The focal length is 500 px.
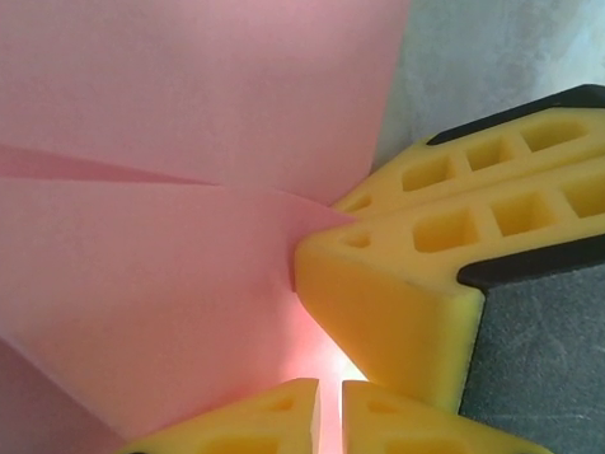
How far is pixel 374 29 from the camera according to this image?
9.5 cm

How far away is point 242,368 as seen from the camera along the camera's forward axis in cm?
9.8

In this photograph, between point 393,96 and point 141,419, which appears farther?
point 393,96

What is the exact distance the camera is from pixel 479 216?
0.262 ft

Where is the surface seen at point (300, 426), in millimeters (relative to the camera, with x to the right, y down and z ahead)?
(0, 28, 71)

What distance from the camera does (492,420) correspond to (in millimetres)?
73

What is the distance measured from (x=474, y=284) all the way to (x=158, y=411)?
5.7 centimetres

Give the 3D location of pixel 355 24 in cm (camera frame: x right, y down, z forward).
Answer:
(1.0, -3.7, 9.0)

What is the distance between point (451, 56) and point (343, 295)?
68 mm

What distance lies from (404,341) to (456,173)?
0.038 metres

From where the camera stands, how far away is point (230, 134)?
0.079 metres

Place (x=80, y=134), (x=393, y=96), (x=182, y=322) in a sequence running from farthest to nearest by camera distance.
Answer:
(x=393, y=96) → (x=182, y=322) → (x=80, y=134)

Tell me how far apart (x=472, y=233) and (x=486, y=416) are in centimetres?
2.8

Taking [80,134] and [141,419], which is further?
[141,419]

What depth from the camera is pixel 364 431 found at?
0.227 feet

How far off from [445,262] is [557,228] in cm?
1.7

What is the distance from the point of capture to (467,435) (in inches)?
2.66

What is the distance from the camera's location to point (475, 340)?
0.067 metres

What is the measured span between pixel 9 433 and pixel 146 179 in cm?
3.8

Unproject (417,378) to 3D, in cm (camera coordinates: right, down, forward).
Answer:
(1.7, 2.3, 7.5)

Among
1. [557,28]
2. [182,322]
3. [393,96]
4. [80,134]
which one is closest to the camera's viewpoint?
[80,134]

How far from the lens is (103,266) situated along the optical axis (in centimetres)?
7.0
